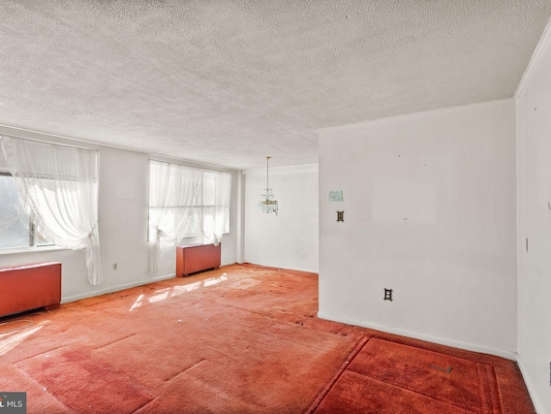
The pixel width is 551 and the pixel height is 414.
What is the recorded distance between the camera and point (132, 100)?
2900mm

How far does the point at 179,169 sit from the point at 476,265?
5376mm

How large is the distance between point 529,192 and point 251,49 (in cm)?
247

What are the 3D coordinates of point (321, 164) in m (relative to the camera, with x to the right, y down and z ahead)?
(0.63, -0.58, 4.08)

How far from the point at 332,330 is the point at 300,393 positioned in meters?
1.36

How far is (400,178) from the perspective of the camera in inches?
139

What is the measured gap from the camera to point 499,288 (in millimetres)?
2996

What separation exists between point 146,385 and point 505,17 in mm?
3498

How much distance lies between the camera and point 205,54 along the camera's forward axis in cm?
205

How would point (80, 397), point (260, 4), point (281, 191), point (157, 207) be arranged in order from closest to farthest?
1. point (260, 4)
2. point (80, 397)
3. point (157, 207)
4. point (281, 191)

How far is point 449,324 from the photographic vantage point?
323cm

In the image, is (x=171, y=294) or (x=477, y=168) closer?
(x=477, y=168)

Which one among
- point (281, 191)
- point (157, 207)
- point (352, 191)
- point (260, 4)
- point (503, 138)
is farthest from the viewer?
point (281, 191)

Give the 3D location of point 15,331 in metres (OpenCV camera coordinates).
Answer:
(-3.05, 1.46, 3.44)

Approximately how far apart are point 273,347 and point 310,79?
8.61 feet

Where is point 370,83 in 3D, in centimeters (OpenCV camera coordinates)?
(82, -106, 260)

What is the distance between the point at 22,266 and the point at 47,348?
1611 millimetres

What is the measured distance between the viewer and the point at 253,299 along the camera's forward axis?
190 inches

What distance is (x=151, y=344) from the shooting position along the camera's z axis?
317 cm

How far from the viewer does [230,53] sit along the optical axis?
2049 mm

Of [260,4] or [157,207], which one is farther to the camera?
[157,207]

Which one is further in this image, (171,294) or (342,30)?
(171,294)

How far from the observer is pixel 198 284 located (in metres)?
5.76
